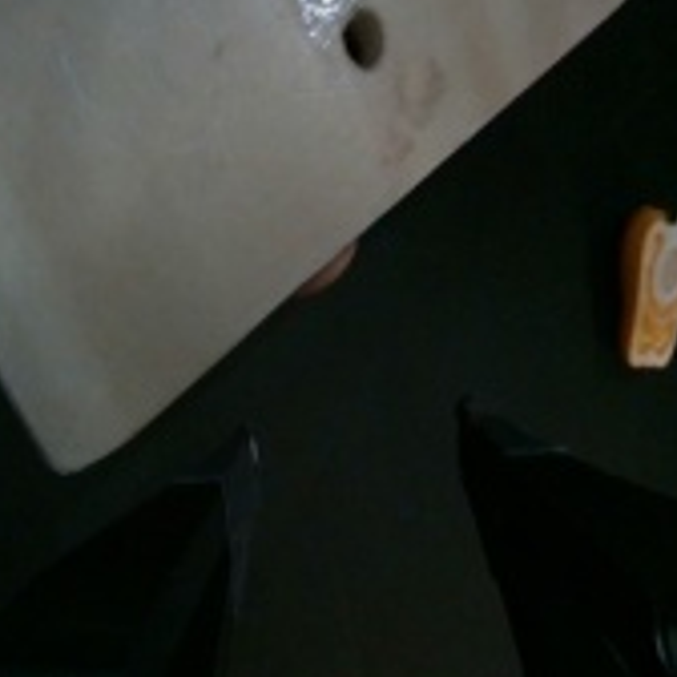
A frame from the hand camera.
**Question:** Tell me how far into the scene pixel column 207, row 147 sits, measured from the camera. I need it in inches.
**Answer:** Approximately 4.0 in

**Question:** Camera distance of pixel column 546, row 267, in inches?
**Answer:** Approximately 11.4 in

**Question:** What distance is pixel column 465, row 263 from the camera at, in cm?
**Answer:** Approximately 26.7 cm

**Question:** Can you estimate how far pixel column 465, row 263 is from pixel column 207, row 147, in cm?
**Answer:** Approximately 18.2 cm

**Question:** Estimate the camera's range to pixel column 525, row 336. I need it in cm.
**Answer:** Approximately 28.6 cm

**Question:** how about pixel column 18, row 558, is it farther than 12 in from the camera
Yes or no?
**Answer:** No

